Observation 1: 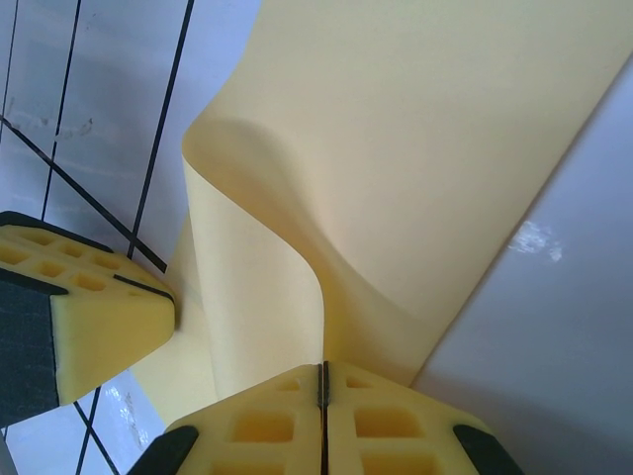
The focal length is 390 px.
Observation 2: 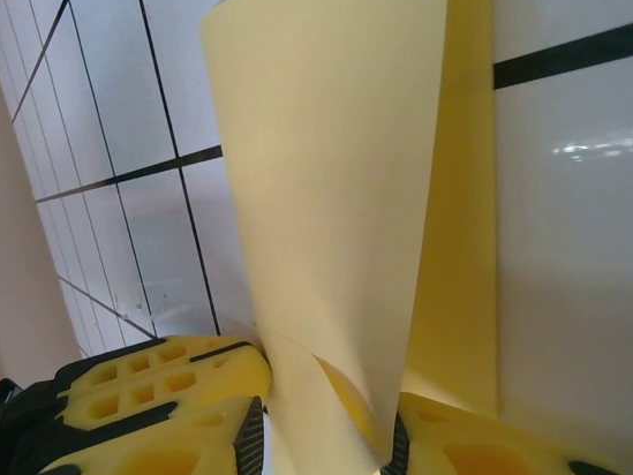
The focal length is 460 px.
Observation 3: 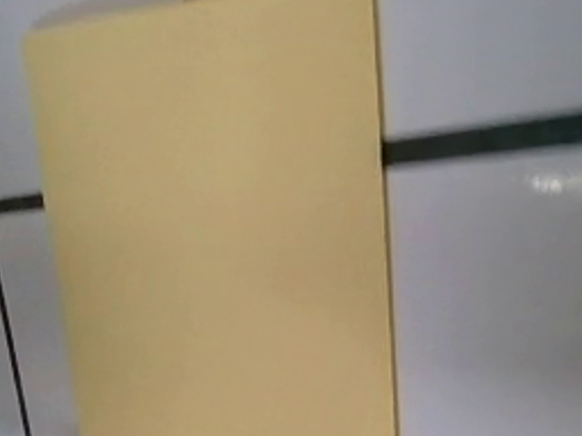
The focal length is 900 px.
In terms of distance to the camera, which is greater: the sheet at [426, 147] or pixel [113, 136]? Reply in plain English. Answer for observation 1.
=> That's pixel [113, 136].
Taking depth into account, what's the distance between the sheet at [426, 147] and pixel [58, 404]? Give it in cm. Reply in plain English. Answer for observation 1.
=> Just about 12.5 centimetres.
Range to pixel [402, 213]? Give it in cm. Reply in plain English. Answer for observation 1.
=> Around 8.9 centimetres.
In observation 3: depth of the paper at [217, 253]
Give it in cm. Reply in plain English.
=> Roughly 15.1 centimetres from the viewpoint.
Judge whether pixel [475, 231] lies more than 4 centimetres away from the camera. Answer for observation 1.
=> yes
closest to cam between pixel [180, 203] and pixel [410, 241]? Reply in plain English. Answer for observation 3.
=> Pixel [410, 241] is nearer.
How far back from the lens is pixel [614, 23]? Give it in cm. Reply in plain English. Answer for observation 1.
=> 6.5 centimetres from the camera.
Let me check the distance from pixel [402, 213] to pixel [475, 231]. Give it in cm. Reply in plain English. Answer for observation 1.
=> The distance is about 1.7 centimetres.
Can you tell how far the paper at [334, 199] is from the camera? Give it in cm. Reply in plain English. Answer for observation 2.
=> Maybe 10.9 centimetres.
